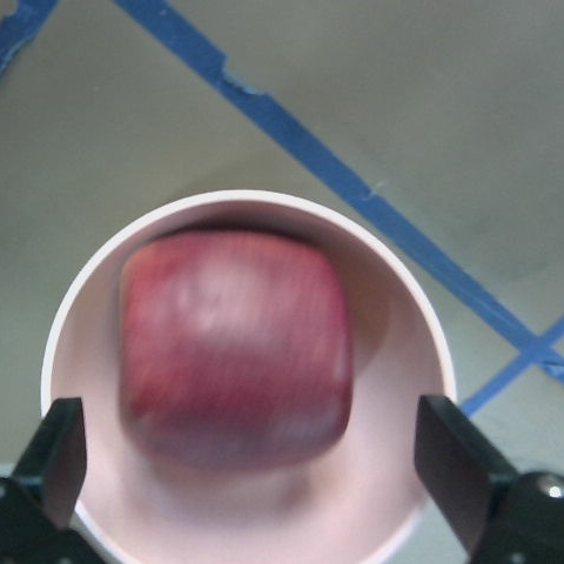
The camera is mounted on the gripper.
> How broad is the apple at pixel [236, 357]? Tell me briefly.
Roughly 0.066 meters.
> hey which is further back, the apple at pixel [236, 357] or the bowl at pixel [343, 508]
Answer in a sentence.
The bowl is further away.
